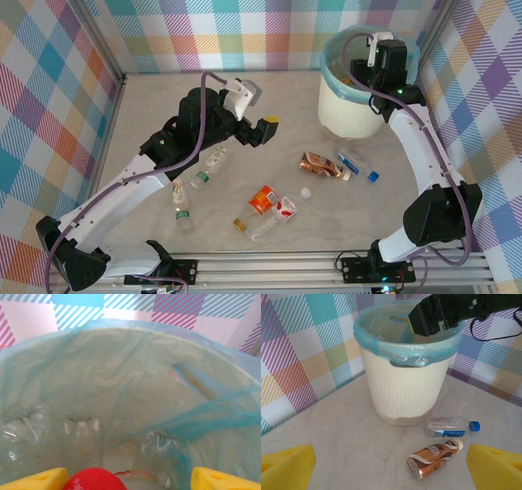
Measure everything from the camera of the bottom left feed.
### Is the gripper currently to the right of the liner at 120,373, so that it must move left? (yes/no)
Yes.

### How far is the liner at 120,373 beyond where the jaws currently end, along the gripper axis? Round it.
17cm.

